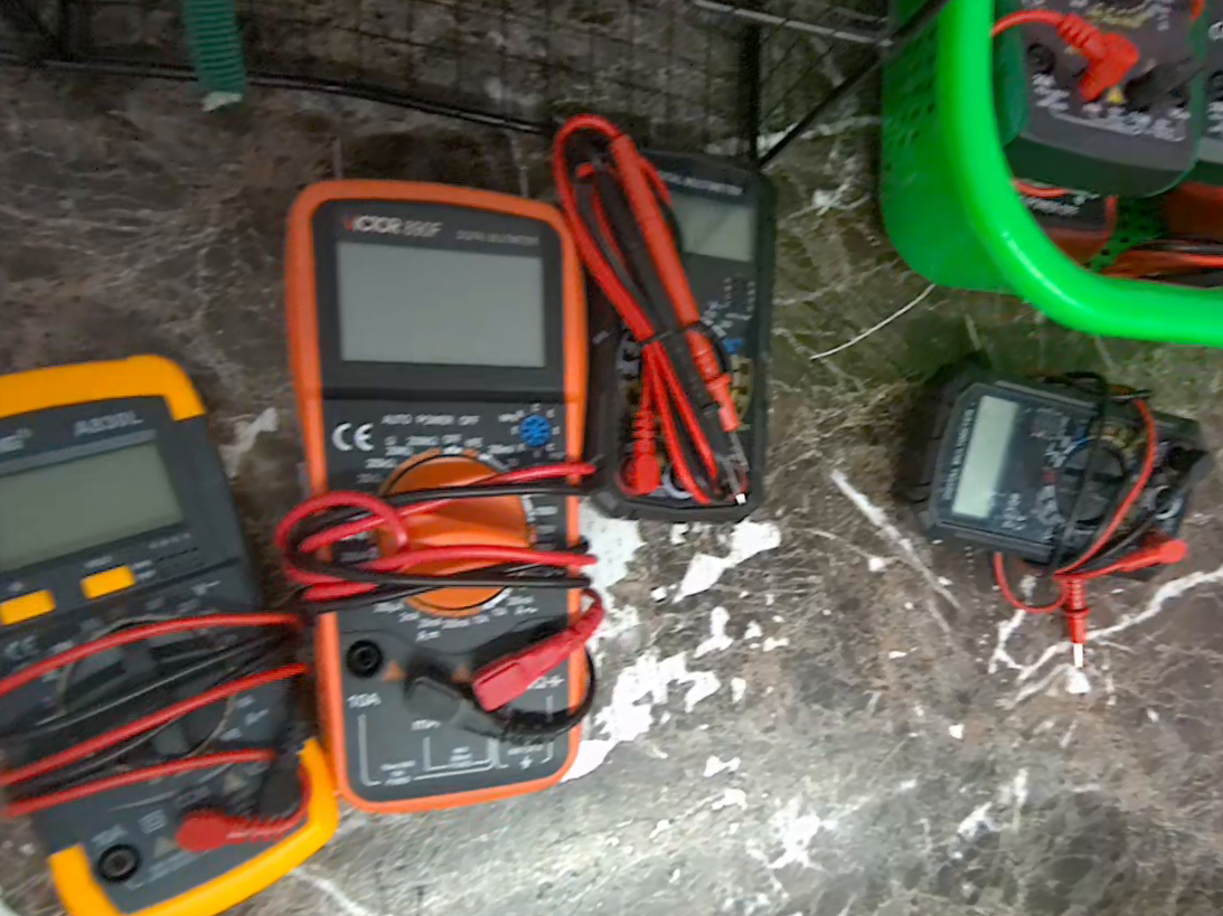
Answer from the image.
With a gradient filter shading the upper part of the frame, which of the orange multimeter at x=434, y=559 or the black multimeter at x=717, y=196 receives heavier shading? The black multimeter.
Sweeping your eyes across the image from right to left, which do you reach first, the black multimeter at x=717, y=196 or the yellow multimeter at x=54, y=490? The black multimeter.
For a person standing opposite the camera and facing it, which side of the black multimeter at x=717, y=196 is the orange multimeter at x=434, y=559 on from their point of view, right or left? Right.
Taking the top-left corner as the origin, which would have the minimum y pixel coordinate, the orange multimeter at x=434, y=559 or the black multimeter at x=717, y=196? The black multimeter.
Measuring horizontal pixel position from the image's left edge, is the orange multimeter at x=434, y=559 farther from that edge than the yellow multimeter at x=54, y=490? Yes.
